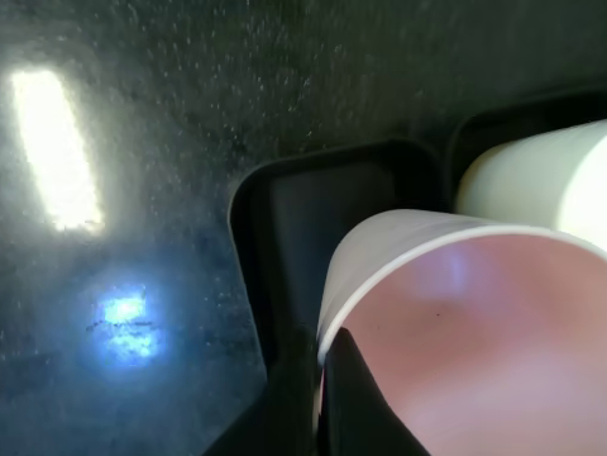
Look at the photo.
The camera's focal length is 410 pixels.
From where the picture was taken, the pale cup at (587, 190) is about 0.141 m away.
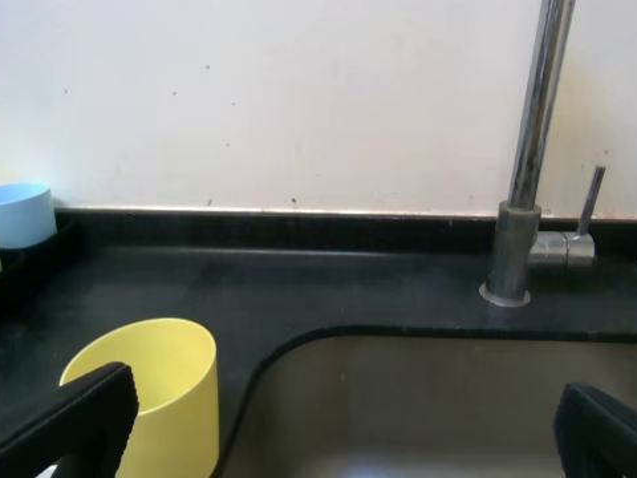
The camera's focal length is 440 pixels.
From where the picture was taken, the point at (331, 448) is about 0.386 m away.
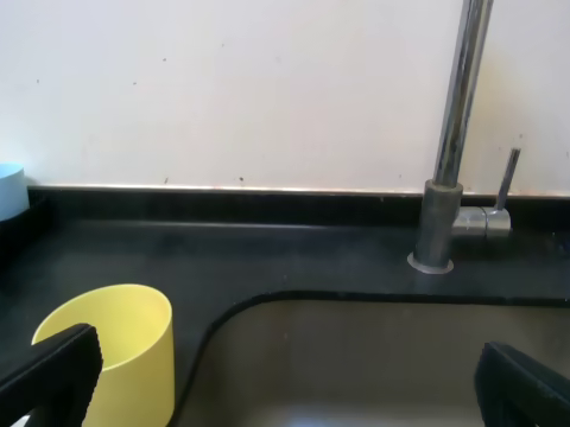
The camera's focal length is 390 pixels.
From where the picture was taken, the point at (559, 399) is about 0.071 m away.
